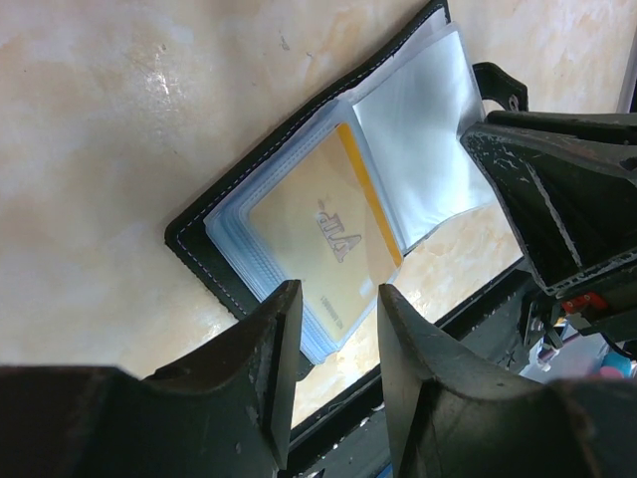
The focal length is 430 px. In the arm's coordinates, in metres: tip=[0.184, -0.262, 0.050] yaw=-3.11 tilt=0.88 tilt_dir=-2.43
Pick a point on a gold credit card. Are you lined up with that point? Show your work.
Gold credit card: pixel (318, 221)
Spot straight below the gripper: (290, 271)
Offset right in the image ≈ 0.015 m
Offset up in the image ≈ 0.018 m
Image right, in the arm's axes = (cos(yaw), sin(yaw)) = (cos(-3.11), sin(-3.11)) = (-1.000, -0.032)
Image up, in the arm's axes = (-sin(yaw), cos(yaw)) = (0.032, -1.000)
Move = offset right · image right + offset up · image up = 0.015 · (-1.000, -0.032) + 0.018 · (0.032, -1.000) = (-0.014, -0.018) m
New position = tip + move = (0.184, -0.262) + (-0.014, -0.018) = (0.170, -0.280) m
Length of the move = √((-0.014)² + (-0.018)²) = 0.023 m
Lined up (within 0.02 m)? 0.023 ≥ 0.02, so no
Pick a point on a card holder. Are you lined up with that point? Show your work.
Card holder: pixel (190, 243)
Spot straight below the gripper: (290, 271)
Offset right in the image ≈ -0.035 m
Offset up in the image ≈ 0.020 m
Image right, in the arm's axes = (cos(yaw), sin(yaw)) = (cos(-3.11), sin(-3.11)) = (-1.000, -0.032)
Image up, in the arm's axes = (-sin(yaw), cos(yaw)) = (0.032, -1.000)
Move = offset right · image right + offset up · image up = -0.035 · (-1.000, -0.032) + 0.020 · (0.032, -1.000) = (0.036, -0.019) m
New position = tip + move = (0.184, -0.262) + (0.036, -0.019) = (0.220, -0.281) m
Length of the move = √(0.036² + (-0.019)²) = 0.041 m
Lined up (within 0.02 m)? 0.041 ≥ 0.02, so no
